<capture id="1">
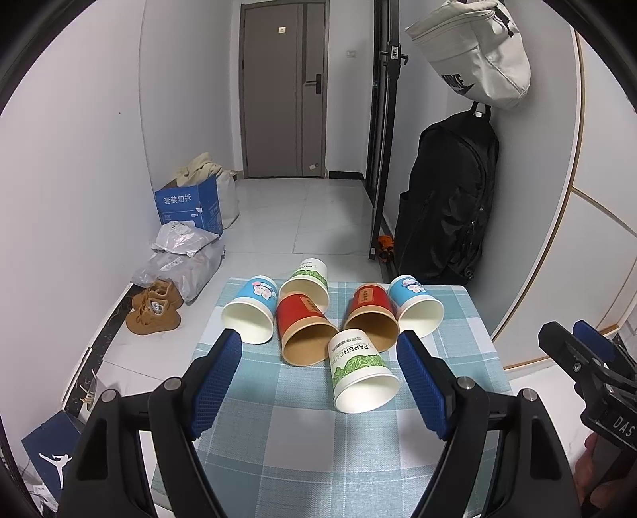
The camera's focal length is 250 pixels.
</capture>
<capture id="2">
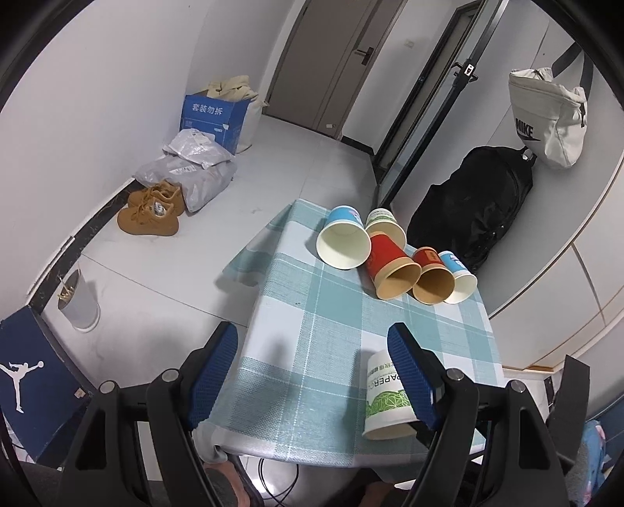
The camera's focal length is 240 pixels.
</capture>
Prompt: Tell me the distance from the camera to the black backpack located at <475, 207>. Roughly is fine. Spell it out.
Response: Forty-nine centimetres.

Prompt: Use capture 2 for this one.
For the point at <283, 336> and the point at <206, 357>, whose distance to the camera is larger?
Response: The point at <283, 336>.

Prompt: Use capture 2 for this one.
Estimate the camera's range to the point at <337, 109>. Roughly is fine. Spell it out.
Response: One hundred ninety-nine centimetres.

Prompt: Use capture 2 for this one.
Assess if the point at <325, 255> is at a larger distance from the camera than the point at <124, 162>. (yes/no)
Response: No.

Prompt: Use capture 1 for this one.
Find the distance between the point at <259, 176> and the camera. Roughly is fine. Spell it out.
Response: Two hundred thirty-six centimetres.

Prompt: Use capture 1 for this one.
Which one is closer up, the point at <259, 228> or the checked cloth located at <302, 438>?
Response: The checked cloth located at <302, 438>.

